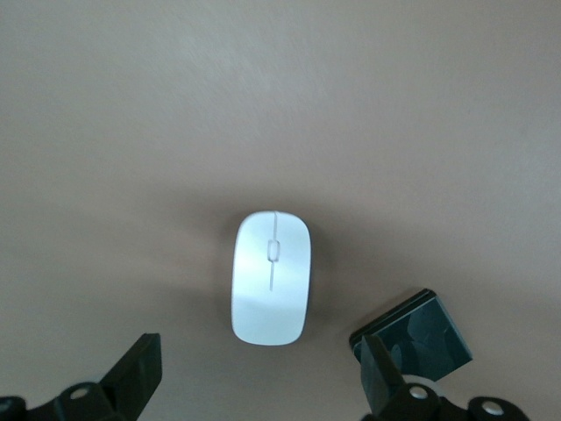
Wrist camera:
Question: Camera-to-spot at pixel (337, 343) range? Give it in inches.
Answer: Around 11.8 inches.

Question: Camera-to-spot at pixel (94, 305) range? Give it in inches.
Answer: Around 11.0 inches.

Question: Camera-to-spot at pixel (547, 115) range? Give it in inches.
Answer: Around 10.3 inches.

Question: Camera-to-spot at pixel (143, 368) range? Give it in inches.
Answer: Around 5.2 inches.

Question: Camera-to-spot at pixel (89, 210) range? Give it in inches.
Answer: Around 10.3 inches.

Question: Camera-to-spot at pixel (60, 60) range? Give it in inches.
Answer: Around 9.4 inches.

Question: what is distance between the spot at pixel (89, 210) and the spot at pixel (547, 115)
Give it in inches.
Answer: Around 14.3 inches.

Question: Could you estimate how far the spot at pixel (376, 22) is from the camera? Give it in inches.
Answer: Around 9.5 inches.

